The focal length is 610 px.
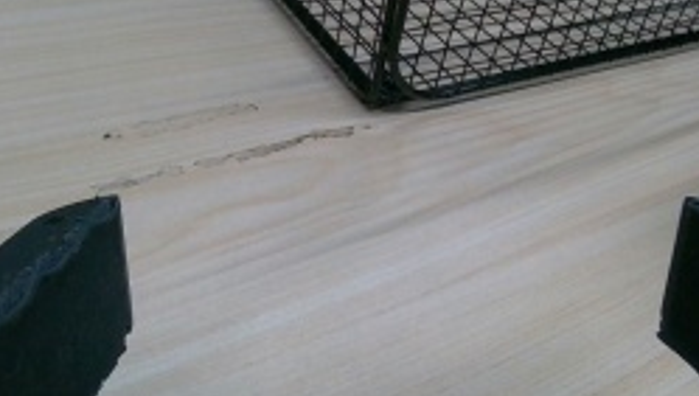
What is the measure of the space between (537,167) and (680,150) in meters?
0.071

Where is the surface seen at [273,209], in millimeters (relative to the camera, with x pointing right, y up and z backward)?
(-24, -3, -196)

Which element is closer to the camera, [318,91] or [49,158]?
[49,158]

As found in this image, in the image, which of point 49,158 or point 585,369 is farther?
point 49,158

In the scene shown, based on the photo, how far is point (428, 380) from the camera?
16.2 centimetres

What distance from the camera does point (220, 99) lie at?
0.231 meters

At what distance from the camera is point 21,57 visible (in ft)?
0.763

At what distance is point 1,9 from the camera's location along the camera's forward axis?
0.254 meters

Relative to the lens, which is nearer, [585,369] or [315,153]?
[585,369]

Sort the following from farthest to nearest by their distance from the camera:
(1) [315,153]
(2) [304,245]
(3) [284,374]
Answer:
1. (1) [315,153]
2. (2) [304,245]
3. (3) [284,374]

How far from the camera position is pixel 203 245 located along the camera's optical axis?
0.595 ft

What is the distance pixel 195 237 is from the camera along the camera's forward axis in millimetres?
183

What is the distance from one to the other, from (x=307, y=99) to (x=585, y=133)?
11.6 cm

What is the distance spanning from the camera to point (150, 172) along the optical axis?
0.199 metres

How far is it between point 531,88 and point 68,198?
7.67 inches

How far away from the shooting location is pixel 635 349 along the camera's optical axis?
17.8 cm

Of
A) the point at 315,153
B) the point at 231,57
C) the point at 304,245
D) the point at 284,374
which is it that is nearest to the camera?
the point at 284,374

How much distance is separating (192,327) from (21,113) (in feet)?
0.353

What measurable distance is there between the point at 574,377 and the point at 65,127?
0.180m

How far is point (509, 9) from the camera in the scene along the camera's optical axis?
1.051 feet

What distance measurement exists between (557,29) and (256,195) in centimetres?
18.0

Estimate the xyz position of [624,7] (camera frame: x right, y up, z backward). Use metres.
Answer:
(0.157, 0.109, -0.346)

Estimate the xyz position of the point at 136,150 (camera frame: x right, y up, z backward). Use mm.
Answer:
(-72, 16, -206)
